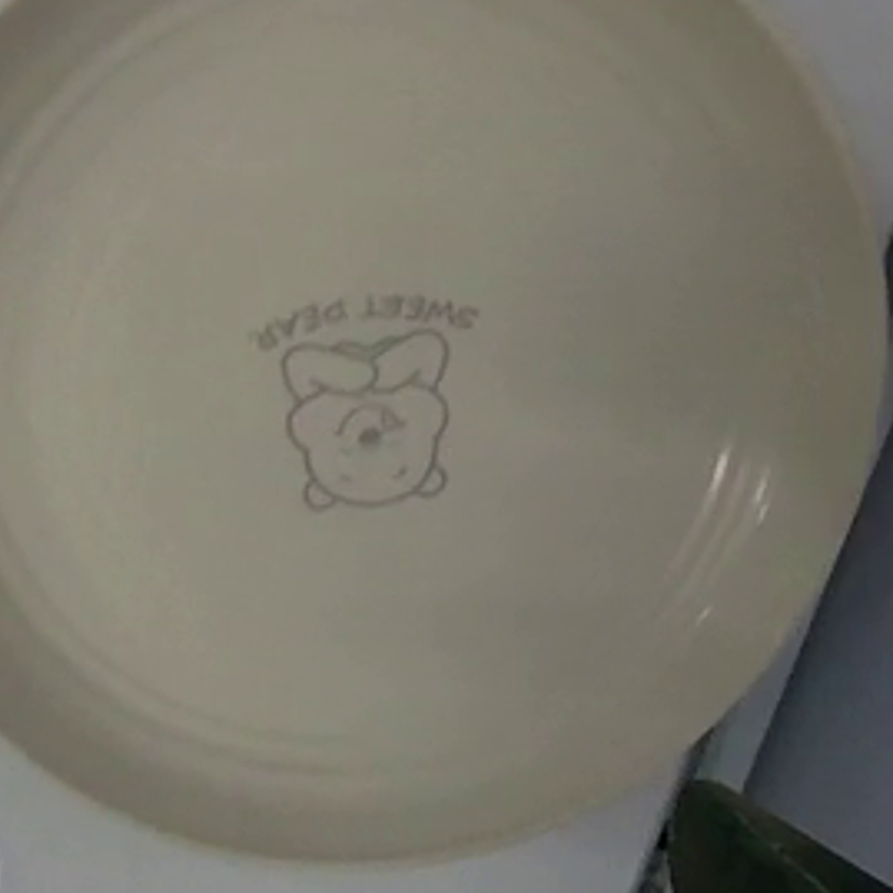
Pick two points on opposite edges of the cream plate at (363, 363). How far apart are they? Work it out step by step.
Actual size ≈ 19.6 cm
Edge pixels: (13, 6), (719, 713)
Size in the image = sqrt((719 - 13)^2 + (713 - 6)^2) = 999 px
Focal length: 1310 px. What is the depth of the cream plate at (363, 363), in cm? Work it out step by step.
Depth = focal length * actual size / size in the image = 1310 * 19.6 / 999 = 25.7 cm
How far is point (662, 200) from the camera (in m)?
0.25
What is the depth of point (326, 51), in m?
0.24
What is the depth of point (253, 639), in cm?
28.7
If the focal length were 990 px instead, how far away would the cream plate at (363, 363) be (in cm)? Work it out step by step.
Depth = focal length * actual size / size in the image = 990 * 19.6 / 999 = 19.4 cm
